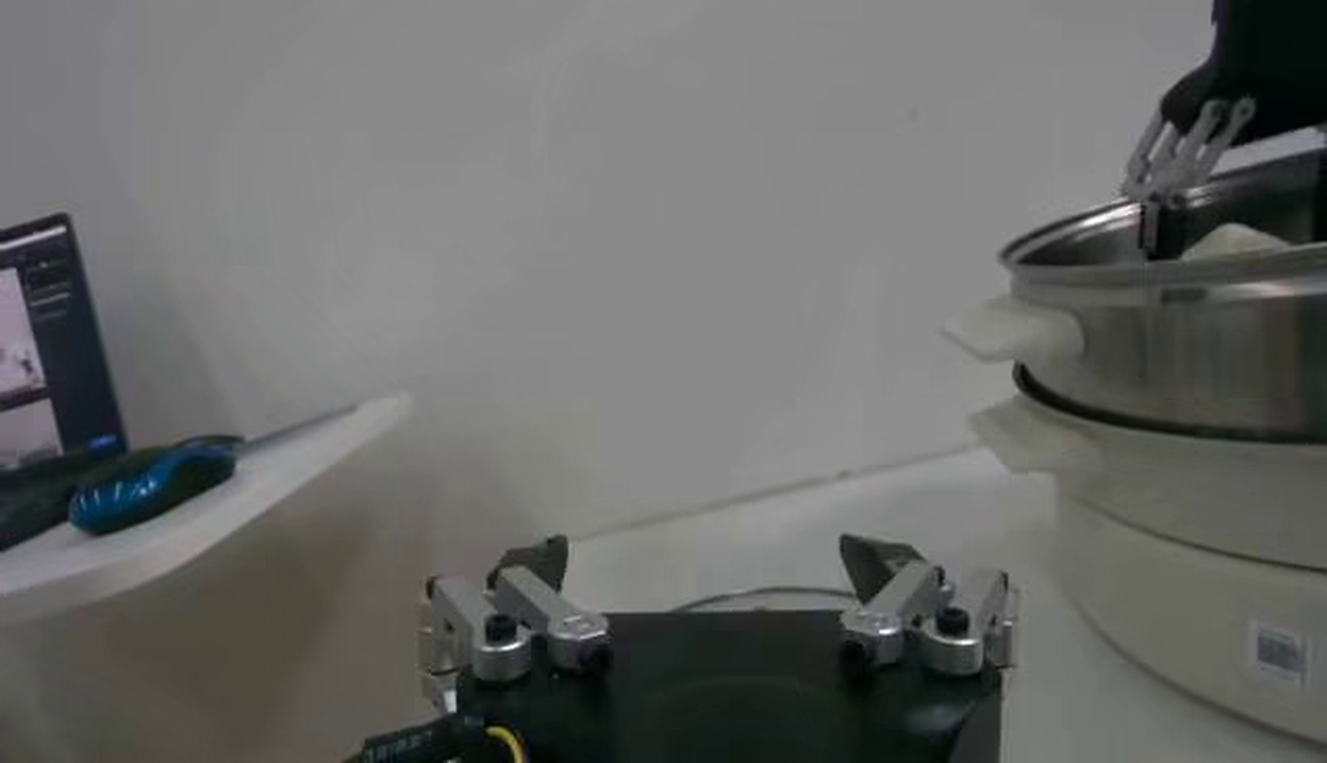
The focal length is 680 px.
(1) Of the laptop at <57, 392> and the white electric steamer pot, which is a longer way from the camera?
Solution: laptop
